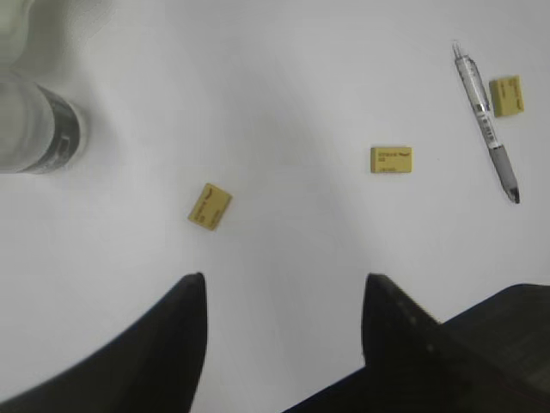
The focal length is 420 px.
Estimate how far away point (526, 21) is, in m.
0.37
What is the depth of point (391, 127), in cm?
35.8
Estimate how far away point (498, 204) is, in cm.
37.8
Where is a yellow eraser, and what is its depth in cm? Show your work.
Location: (209, 210)
Edge pixels: (201, 225), (219, 189)
Size in the image = √((219 - 201)² + (225 - 189)²) = 40 px
True size ≈ 3.1 cm
Depth = focal length · true size / size in the image = 420 · 3.1 / 40 = 32.5 cm
